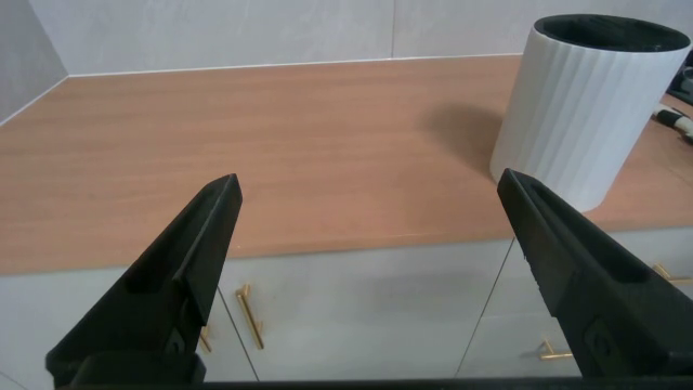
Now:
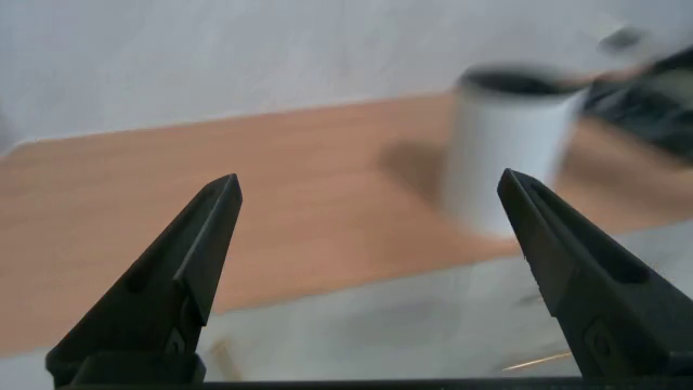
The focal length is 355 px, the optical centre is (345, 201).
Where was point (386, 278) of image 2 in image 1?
[422, 242]
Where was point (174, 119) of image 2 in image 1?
[216, 65]
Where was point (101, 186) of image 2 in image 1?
[139, 124]
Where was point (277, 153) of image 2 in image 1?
[318, 105]
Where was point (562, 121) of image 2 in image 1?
[658, 79]
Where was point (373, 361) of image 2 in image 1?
[396, 329]
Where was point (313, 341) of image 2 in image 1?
[337, 300]
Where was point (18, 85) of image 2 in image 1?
[69, 17]
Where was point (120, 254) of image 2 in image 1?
[152, 189]
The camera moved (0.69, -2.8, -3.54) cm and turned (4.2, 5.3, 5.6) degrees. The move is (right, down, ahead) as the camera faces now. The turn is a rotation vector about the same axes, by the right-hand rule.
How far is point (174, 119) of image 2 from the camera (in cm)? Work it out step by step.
In image 1: (216, 65)
Lens distortion: small
Without the rotation = (216, 65) rotated by (-4.2, -5.3, -5.6) degrees = (169, 104)
Disparity in y = 104 − 119 = -15 px
Pixels from centre = 104 − 201 = -97 px
Depth = (focal length × move down − pixels from centre × move ahead) ÷ disparity = (355 × (-2.8) − (-97) × (-3.54)) ÷ (-15) = (-994 − 343.38) ÷ (-15) = -1337.38 ÷ (-15) = 89.2 cm
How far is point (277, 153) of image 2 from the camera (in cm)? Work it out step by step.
In image 1: (318, 105)
Lens distortion: small
Without the rotation = (318, 105) rotated by (-4.2, -5.3, -5.6) degrees = (277, 136)
Disparity in y = 136 − 153 = -17 px
Pixels from centre = 136 − 201 = -65 px
Depth = (focal length × move down − pixels from centre × move ahead) ÷ disparity = (355 × (-2.8) − (-65) × (-3.54)) ÷ (-17) = (-994 − 230.1) ÷ (-17) = -1224.1 ÷ (-17) = 72.0 cm
